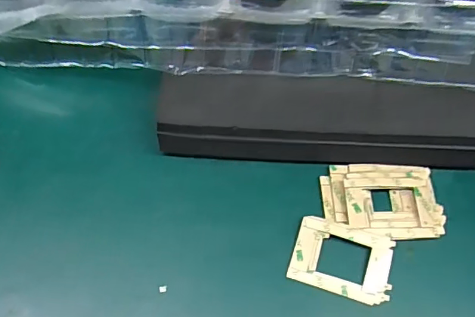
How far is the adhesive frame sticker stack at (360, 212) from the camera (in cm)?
29.2
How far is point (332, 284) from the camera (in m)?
0.27
